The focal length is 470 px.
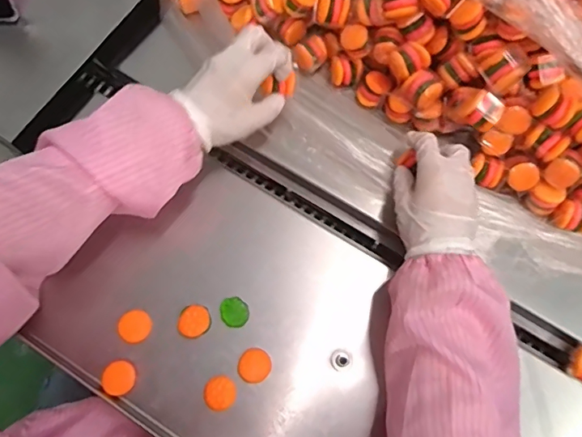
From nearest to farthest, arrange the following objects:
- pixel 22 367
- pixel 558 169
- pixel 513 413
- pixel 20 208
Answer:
pixel 20 208 → pixel 513 413 → pixel 558 169 → pixel 22 367

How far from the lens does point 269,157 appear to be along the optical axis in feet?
1.60

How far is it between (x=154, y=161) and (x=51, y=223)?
8.9cm

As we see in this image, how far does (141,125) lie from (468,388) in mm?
314

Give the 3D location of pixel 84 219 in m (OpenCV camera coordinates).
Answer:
(-0.165, 0.001, 0.378)

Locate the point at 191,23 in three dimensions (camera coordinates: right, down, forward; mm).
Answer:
(-114, -223, 535)

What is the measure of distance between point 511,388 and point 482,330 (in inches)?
2.38

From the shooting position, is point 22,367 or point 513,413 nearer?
point 513,413

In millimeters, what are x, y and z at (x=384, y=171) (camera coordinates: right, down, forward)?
(93, -47, 465)

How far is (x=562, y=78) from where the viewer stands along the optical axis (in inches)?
16.79

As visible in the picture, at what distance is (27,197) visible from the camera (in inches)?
13.69

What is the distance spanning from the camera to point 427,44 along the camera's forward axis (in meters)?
0.45

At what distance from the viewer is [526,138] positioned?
1.438ft

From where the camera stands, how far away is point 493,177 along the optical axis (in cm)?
45.6

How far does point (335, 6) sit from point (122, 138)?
0.819 ft

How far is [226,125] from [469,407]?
0.951 feet

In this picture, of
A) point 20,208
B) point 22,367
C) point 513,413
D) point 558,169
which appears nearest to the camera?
point 20,208

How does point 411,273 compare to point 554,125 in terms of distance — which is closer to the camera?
point 411,273

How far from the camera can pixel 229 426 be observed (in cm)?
61.3

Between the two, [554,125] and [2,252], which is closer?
[2,252]

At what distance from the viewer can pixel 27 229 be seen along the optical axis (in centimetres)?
34.9

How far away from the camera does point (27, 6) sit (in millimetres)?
518

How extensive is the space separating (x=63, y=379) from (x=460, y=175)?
1.737ft
